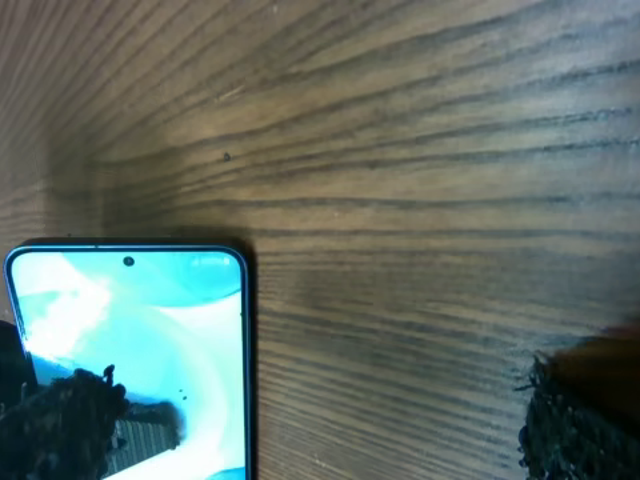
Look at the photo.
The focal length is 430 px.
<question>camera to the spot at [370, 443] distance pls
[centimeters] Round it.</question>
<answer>The spot at [370, 443] sits about 14 cm away.</answer>
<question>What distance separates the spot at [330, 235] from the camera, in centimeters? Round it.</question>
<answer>Around 13 cm.</answer>
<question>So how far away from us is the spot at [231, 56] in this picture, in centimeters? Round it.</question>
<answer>Its depth is about 13 cm.</answer>
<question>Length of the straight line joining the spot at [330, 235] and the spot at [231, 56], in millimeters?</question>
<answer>Estimated: 63 mm.</answer>
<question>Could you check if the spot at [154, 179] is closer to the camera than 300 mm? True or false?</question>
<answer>True.</answer>
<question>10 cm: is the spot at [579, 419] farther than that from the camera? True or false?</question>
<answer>False.</answer>
